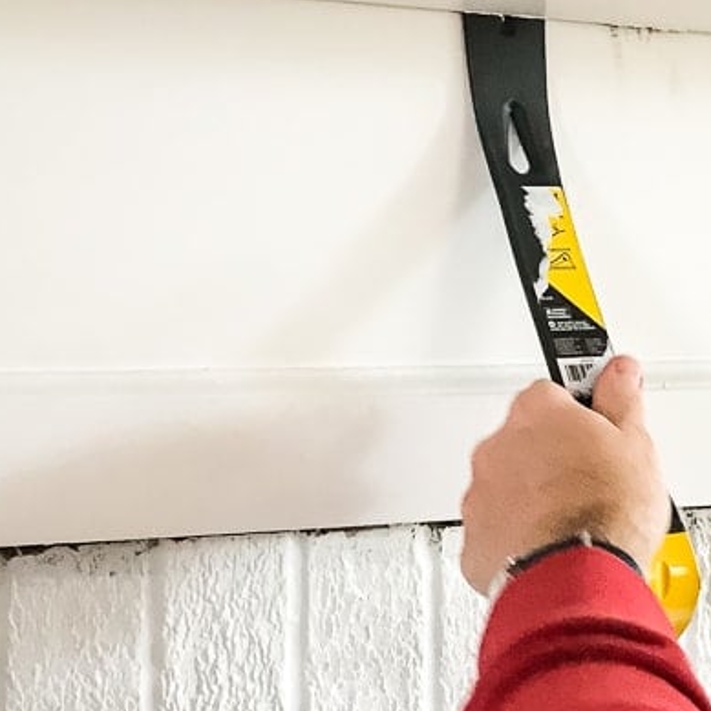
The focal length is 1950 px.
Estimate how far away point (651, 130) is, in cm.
95.0
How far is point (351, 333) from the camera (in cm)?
87.3
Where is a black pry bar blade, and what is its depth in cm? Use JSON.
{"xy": [551, 242], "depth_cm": 88.8}
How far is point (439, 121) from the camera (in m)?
0.91
